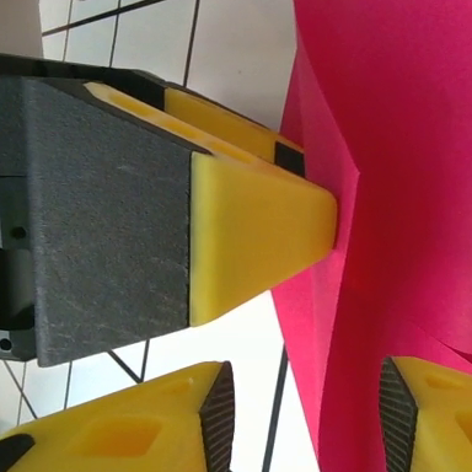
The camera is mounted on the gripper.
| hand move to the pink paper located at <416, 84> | Right by 1.2 inches, up by 1.6 inches, forward by 2.8 inches |
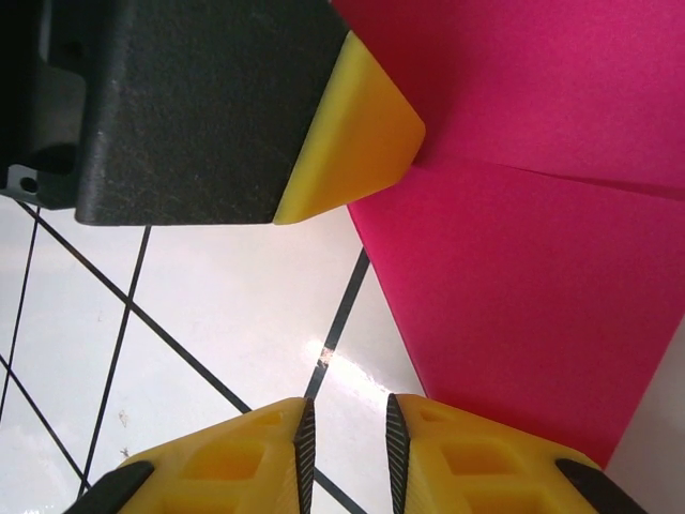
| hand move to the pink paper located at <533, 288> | Right by 1.6 inches, up by 1.0 inches, forward by 0.5 inches |
